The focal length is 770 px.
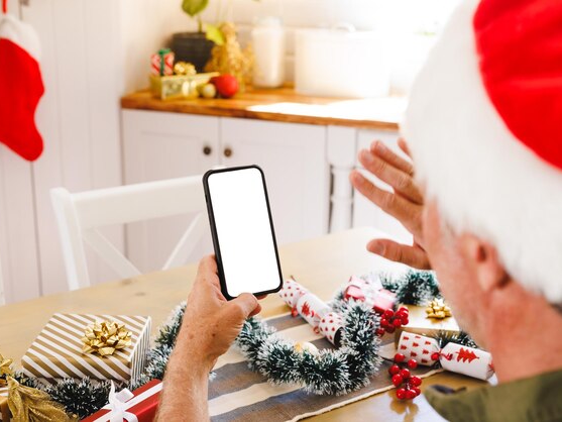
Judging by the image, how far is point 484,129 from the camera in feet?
1.89

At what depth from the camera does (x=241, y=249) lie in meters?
1.07

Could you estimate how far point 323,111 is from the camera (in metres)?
2.44

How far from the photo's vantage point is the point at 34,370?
1010mm

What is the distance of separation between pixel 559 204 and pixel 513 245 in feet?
0.16

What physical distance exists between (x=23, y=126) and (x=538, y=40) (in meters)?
1.99

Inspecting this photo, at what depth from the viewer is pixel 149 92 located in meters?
2.73

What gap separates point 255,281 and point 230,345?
103 millimetres

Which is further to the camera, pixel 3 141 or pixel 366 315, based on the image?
pixel 3 141

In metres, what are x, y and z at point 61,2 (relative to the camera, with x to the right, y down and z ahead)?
(-0.69, -0.65, 2.40)

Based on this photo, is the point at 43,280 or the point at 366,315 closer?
the point at 366,315

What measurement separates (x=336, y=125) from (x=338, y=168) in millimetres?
136

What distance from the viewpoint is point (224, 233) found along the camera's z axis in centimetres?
105

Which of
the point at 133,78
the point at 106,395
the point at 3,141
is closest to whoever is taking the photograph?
the point at 106,395

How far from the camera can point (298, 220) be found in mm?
2540

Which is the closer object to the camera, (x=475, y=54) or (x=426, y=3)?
(x=475, y=54)

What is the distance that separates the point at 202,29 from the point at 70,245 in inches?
62.7

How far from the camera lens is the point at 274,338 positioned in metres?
1.08

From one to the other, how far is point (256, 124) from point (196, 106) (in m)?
0.22

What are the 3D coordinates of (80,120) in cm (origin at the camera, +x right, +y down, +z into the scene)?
(-66, -30, 254)

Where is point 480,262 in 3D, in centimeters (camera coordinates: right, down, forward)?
(16, 4, 61)

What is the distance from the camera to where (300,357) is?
3.35 ft

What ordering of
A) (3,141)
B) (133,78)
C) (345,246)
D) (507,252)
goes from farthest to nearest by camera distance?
(133,78) → (3,141) → (345,246) → (507,252)
